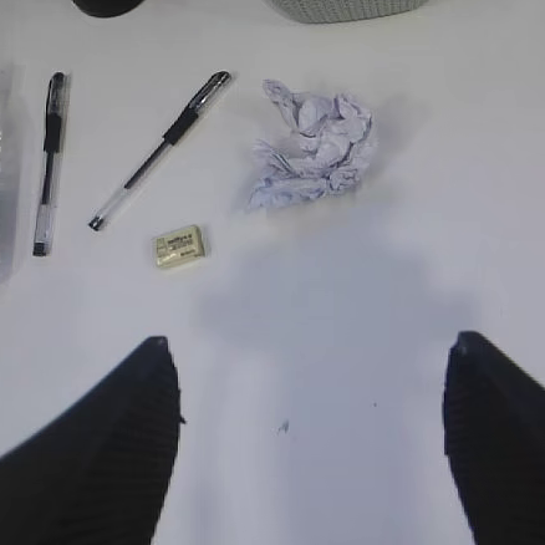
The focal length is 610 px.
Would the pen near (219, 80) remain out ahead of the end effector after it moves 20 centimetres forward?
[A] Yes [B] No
[A]
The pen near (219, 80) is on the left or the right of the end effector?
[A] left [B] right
[A]
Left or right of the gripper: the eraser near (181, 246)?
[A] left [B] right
[A]
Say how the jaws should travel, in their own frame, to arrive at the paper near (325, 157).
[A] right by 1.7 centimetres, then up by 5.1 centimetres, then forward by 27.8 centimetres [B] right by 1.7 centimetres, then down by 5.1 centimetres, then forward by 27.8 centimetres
[B]
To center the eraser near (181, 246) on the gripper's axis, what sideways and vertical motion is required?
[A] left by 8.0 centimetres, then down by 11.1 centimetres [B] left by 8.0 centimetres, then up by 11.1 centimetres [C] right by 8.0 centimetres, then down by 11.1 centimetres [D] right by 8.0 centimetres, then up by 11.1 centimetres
[A]
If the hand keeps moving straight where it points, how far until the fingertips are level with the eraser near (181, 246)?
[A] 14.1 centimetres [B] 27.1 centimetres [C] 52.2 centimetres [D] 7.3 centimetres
[B]
